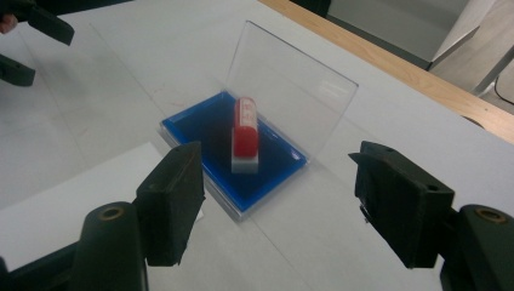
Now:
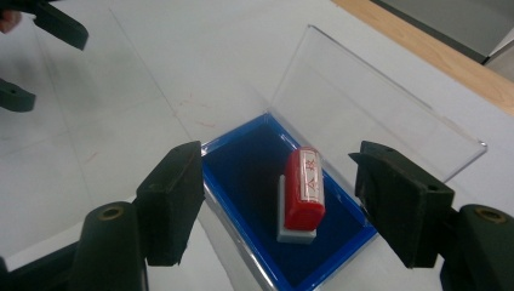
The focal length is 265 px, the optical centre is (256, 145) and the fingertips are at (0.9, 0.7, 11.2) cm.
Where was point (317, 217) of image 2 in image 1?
[253, 141]
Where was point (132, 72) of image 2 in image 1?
[113, 69]
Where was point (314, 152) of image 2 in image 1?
[250, 100]
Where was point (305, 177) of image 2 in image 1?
[242, 113]
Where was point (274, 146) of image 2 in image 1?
[230, 113]
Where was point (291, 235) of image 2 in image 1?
[240, 163]
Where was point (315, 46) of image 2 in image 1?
[254, 37]
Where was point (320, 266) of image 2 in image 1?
[264, 184]
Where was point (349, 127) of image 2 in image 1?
[285, 97]
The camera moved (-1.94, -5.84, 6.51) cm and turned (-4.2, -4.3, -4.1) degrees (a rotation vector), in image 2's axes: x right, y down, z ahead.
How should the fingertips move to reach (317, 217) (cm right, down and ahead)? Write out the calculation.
Match in image 1: (253, 141)
Lens distortion: small
Corrected for the turn = (253, 141) rotated by (4.2, 4.3, 4.1) degrees = (274, 122)
Shift in y = 122 - 217 = -95 px
Pixels from centre = 122 - 145 = -23 px
Depth = (focal length × move down - pixels from centre × move ahead) / shift = (265 × (-5.84) - (-23) × 6.51) / (-95) = (-1547.6 - (-149.73)) / (-95) = -1397.87 / (-95) = 14.7 cm
Right of the camera = (x - centre x) × depth / focal length = (317 - 256) × 14.7 / 265 = 3.4 cm
Down from the camera = (y - centre y) × depth / focal length = (217 - 145) × 14.7 / 265 = 4.0 cm
Offset = (right, down, depth) - fingertips = (3.4, 4.0, 14.7) - (0.9, 0.7, 11.2) = (2.5, 3.3, 3.5) cm
Between the fingers? no
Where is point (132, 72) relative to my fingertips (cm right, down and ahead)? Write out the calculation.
Match in image 1: (113, 69)
Lens distortion: small
Corrected for the turn = (113, 69) rotated by (4.2, 4.3, 4.1) degrees = (141, 41)
Shift in y = 41 - 72 = -31 px
Pixels from centre = 41 - 145 = -104 px
Depth = (focal length × move down - pixels from centre × move ahead) / shift = (265 × (-5.84) - (-104) × 6.51) / (-31) = (-1547.6 - (-677.04)) / (-31) = -870.56 / (-31) = 28.1 cm
Right of the camera = (x - centre x) × depth / focal length = (132 - 256) × 28.1 / 265 = -13.1 cm
Down from the camera = (y - centre y) × depth / focal length = (72 - 145) × 28.1 / 265 = -7.7 cm
Offset = (right, down, depth) - fingertips = (-13.1, -7.7, 28.1) - (0.9, 0.7, 11.2) = (-14.0, -8.4, 16.9) cm
Between the fingers? no
